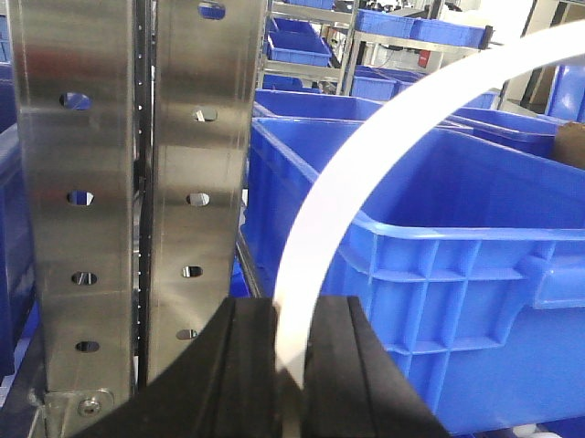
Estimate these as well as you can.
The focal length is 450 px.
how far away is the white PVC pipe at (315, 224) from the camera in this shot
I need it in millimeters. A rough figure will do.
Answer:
104 millimeters
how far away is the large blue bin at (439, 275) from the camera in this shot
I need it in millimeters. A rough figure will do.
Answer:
261 millimeters
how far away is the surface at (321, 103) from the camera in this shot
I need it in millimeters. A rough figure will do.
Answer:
1149 millimeters
